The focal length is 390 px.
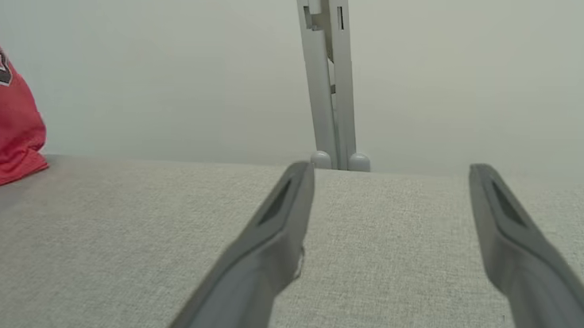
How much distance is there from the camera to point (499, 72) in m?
0.563

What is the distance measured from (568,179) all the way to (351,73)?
425 millimetres

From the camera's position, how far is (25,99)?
0.534 meters

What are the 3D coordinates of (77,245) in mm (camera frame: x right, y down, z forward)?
(-170, 65, 359)

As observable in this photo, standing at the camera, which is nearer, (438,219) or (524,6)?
(438,219)

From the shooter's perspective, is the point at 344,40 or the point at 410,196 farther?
the point at 344,40

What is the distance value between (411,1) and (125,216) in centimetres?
47.2

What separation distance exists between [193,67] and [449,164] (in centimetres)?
49.5

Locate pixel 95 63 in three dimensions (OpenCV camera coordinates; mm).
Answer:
(-365, -193, 816)

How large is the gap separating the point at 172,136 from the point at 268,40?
0.300 meters

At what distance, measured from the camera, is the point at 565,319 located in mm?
58

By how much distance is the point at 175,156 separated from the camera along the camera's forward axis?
33.95 inches

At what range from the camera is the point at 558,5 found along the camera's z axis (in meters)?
0.490

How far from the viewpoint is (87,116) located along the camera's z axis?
0.888m

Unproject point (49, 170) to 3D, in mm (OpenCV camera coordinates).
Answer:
(-279, 6, 522)

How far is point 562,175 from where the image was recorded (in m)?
0.604

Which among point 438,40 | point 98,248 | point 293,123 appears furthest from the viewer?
point 293,123

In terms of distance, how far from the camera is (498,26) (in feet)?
1.747

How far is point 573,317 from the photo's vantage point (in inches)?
2.28

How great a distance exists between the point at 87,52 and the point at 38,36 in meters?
0.104

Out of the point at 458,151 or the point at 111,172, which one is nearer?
the point at 111,172

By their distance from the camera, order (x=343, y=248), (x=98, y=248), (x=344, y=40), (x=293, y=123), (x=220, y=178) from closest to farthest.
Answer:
(x=343, y=248), (x=98, y=248), (x=220, y=178), (x=344, y=40), (x=293, y=123)

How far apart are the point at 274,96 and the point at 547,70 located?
463 mm
